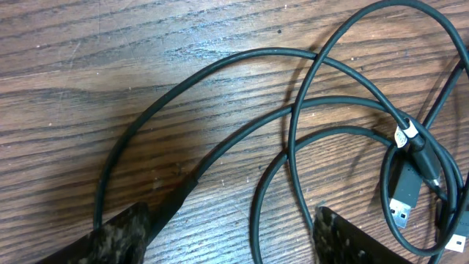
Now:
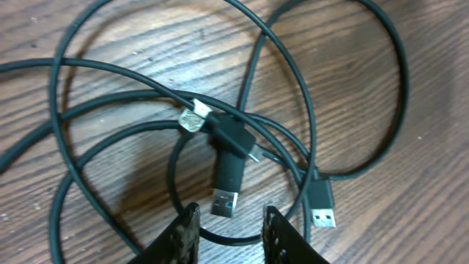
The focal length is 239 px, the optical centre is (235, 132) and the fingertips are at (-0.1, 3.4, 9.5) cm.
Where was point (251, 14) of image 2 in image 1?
[459, 43]
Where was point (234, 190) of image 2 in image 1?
[411, 205]
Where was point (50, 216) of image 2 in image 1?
[258, 191]
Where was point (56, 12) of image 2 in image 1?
[303, 4]
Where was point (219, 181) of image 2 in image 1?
[397, 192]
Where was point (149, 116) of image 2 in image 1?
[348, 120]
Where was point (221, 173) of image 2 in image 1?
[400, 186]
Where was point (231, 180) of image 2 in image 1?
[409, 195]
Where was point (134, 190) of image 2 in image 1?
[320, 182]
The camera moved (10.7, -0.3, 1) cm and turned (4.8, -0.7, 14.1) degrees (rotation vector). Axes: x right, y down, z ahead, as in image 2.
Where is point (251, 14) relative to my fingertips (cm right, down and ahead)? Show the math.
Same point in image 1: (459, 43)
Lens distortion: small
With the camera's turn undone = (459, 43) rotated by (-4.8, 0.7, -14.1) degrees = (431, 14)
Parallax in x = 431 - 251 = 180 px
Pixels from centre = 431 - 235 = 196 px
Depth = (focal length × move right - pixels from centre × move ahead) / parallax = (239 × 10.7 - 196 × 1) / 180 = (2557.3 - 196) / 180 = 2361.3 / 180 = 13.1 cm
Right of the camera = (x - centre x) × depth / focal length = (251 - 235) × 13.1 / 239 = 0.9 cm
Down from the camera = (y - centre y) × depth / focal length = (14 - 132) × 13.1 / 239 = -6.5 cm
From the fingertips = (right, down, depth) - fingertips = (0.9, -6.5, 13.1) - (-0.1, 3.4, 9.5) = (1.0, -9.9, 3.6) cm
Is that point where the fingertips would close? no
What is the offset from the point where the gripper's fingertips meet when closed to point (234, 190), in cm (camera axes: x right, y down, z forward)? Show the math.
Same point in image 1: (411, 205)
Lens distortion: small
With the camera's turn undone = (411, 205) rotated by (-4.8, 0.7, -14.1) degrees = (435, 181)
Parallax in x = 435 - 234 = 201 px
Pixels from centre = 435 - 235 = 200 px
Depth = (focal length × move right - pixels from centre × move ahead) / parallax = (239 × 10.7 - 200 × 1) / 201 = (2557.3 - 200) / 201 = 2357.3 / 201 = 11.7 cm
Right of the camera = (x - centre x) × depth / focal length = (234 - 235) × 11.7 / 239 = 0.0 cm
Down from the camera = (y - centre y) × depth / focal length = (190 - 132) × 11.7 / 239 = 2.8 cm
From the fingertips = (right, down, depth) - fingertips = (0.0, 2.8, 11.7) - (-0.1, 3.4, 9.5) = (0.1, -0.6, 2.2) cm
Is that point where the fingertips would close? no
